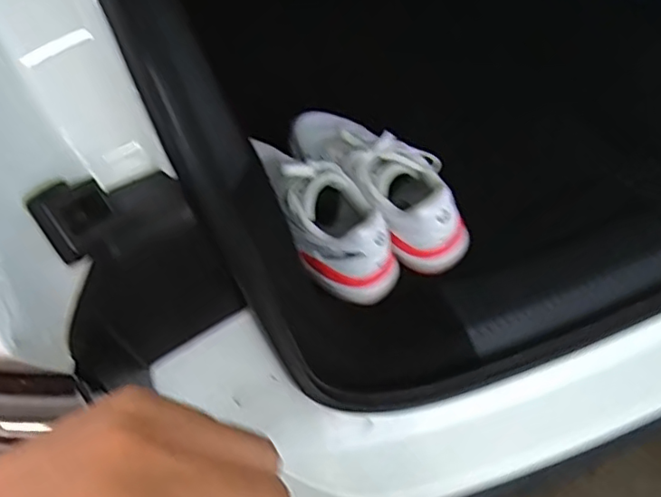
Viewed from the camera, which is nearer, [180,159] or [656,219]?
[180,159]

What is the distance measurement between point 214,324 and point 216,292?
3.1 centimetres

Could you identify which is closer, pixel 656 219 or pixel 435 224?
pixel 435 224

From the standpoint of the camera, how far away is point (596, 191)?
0.743 meters

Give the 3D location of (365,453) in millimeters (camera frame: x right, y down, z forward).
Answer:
(39, 226, 646)

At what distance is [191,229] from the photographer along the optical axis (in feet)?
1.202

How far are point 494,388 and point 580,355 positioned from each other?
0.108m

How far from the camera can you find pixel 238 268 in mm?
410

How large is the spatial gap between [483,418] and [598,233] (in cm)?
27.1

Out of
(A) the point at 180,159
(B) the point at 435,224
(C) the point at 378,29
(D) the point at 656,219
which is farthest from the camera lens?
(C) the point at 378,29

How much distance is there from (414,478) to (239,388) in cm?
27.1

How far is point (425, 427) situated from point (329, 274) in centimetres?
20.3

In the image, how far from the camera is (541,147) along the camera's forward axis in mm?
771

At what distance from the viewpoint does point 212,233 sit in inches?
14.85

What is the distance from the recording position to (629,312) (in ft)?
2.217

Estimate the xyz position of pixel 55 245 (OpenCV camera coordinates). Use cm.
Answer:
(-14.3, -0.2, 30.4)

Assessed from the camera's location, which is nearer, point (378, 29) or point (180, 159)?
point (180, 159)

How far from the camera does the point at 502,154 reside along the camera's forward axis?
2.610 feet

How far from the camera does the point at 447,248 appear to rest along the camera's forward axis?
673 millimetres

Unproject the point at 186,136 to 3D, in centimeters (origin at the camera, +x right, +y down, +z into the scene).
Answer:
(-8.7, -6.7, 35.2)

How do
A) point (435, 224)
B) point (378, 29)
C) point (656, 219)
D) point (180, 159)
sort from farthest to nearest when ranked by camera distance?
1. point (378, 29)
2. point (656, 219)
3. point (435, 224)
4. point (180, 159)

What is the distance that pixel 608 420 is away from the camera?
0.673 metres

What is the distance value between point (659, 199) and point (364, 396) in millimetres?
461
